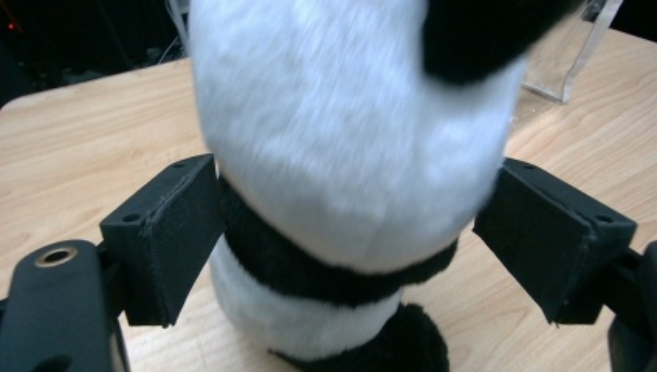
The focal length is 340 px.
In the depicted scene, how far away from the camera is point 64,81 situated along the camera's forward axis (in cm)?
159.3

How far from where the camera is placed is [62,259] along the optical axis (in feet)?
0.22

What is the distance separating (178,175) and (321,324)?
8.5cm

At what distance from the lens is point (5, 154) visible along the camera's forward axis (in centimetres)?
32.6

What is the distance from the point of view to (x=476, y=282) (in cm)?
22.2

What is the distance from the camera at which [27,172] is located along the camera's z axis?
306mm

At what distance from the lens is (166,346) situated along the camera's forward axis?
19.7 cm

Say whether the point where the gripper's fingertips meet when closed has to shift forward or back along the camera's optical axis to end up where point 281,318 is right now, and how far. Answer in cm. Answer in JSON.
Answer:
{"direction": "forward", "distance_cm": 3.1}

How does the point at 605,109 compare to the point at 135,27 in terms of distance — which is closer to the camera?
the point at 605,109

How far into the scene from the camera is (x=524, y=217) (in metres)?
0.08

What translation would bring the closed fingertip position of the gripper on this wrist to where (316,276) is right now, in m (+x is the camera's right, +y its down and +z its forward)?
(-0.009, 0.038, 0.017)

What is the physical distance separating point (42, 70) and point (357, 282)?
194.0 centimetres

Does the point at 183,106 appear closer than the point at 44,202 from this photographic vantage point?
No

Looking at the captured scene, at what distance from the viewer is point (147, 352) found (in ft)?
0.64

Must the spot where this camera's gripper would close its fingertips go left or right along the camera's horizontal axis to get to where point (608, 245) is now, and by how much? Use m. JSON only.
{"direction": "right", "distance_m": 0.050}

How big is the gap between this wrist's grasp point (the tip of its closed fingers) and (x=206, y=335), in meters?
0.15

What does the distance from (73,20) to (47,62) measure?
27.2 centimetres

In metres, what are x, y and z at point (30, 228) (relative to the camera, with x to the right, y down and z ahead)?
(-0.232, 0.033, 0.260)

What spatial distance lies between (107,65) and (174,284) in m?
1.89

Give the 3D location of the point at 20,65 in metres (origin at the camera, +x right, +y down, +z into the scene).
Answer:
(-1.131, -0.443, 1.228)

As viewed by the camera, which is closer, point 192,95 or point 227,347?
point 227,347

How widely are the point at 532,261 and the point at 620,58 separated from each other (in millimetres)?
546

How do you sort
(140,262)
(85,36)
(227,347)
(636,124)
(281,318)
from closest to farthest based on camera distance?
(140,262) < (281,318) < (227,347) < (636,124) < (85,36)

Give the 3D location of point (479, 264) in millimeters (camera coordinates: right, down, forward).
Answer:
(104, 54, 231)

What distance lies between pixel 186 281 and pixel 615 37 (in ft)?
2.20

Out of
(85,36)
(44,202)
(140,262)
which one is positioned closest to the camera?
(140,262)

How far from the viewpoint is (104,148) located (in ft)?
1.08
